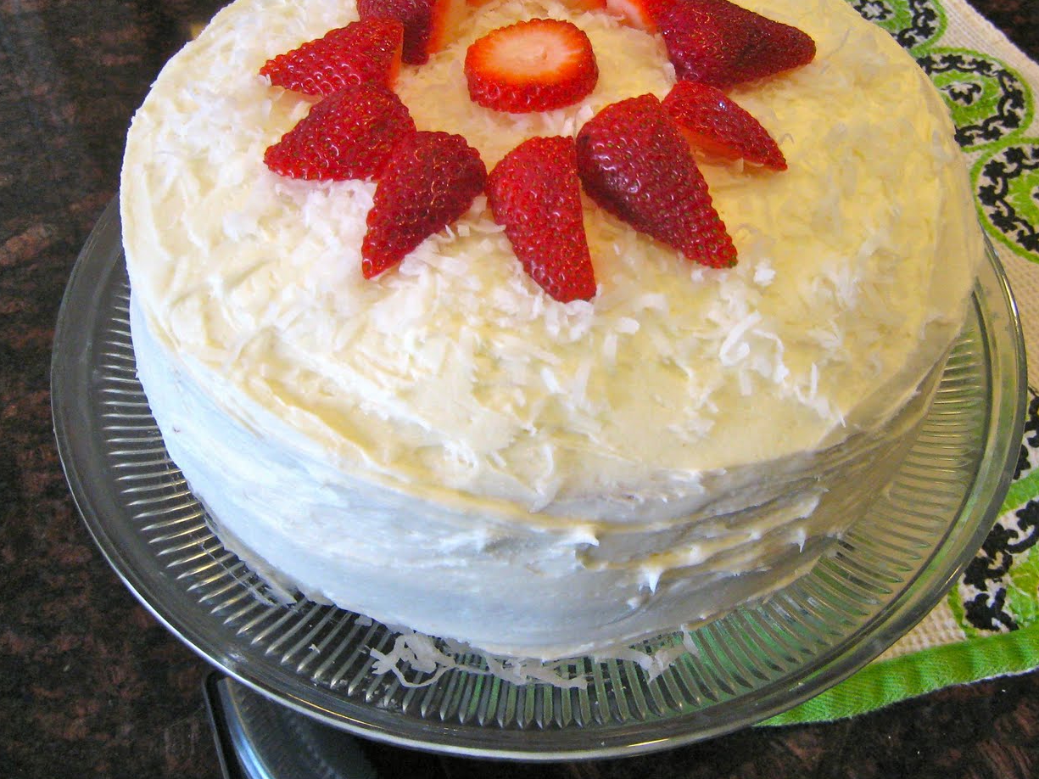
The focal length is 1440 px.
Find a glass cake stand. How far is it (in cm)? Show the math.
Pixel: (472, 696)
Endpoints: (99, 546), (954, 574)
Span in pixels = √((954 − 99)² + (574 − 546)²) = 855 px
Real span ≈ 26.1 cm
Depth = focal length × real span / span in pixels = 1440 × 26.1 / 855 = 44.0 cm
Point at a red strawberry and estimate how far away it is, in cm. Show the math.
Pixel: (650, 180)
Endpoints: (594, 114), (727, 266)
Span in pixels = √((727 − 594)² + (266 − 114)²) = 202 px
Real span ≈ 5.7 cm
Depth = focal length × real span / span in pixels = 1440 × 5.7 / 202 = 40.6 cm
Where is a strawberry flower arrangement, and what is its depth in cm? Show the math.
Pixel: (537, 81)
Endpoints: (268, 150), (813, 57)
Span in pixels = √((813 − 268)² + (150 − 57)²) = 553 px
Real span ≈ 16.5 cm
Depth = focal length × real span / span in pixels = 1440 × 16.5 / 553 = 43.0 cm
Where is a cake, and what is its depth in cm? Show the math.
Pixel: (513, 378)
Endpoints: (133, 331), (961, 311)
Span in pixels = √((961 − 133)² + (331 − 311)²) = 828 px
Real span ≈ 23.3 cm
Depth = focal length × real span / span in pixels = 1440 × 23.3 / 828 = 40.5 cm
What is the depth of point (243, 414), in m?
0.390
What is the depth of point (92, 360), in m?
0.480
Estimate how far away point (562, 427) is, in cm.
38.3
